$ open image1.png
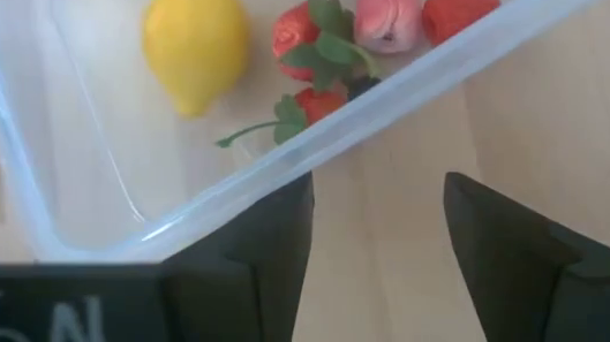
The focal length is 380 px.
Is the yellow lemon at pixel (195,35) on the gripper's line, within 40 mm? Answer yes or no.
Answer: No
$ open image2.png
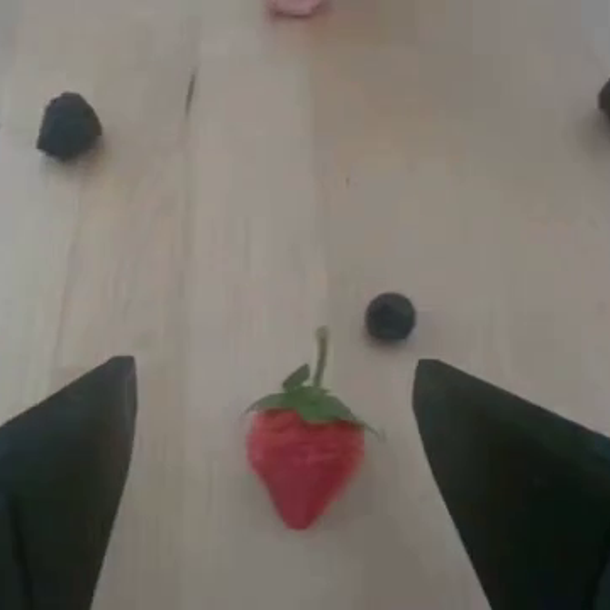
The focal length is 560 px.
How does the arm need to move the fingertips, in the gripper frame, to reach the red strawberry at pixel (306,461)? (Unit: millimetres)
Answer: Right: 7 mm, then down: 26 mm, then forward: 16 mm
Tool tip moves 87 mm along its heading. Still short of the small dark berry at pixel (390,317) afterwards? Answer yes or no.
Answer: No
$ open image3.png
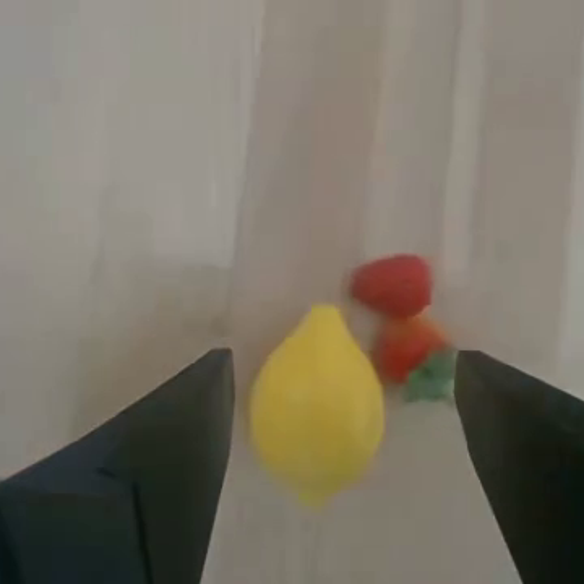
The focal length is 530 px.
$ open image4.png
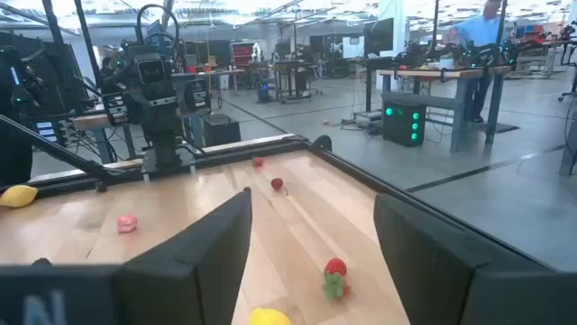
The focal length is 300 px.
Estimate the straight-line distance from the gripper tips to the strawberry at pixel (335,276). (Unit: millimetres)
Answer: Approx. 240 mm
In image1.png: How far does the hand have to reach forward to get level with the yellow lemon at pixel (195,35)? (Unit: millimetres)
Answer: Approx. 43 mm
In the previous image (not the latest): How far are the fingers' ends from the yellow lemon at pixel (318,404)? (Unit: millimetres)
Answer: Approx. 36 mm
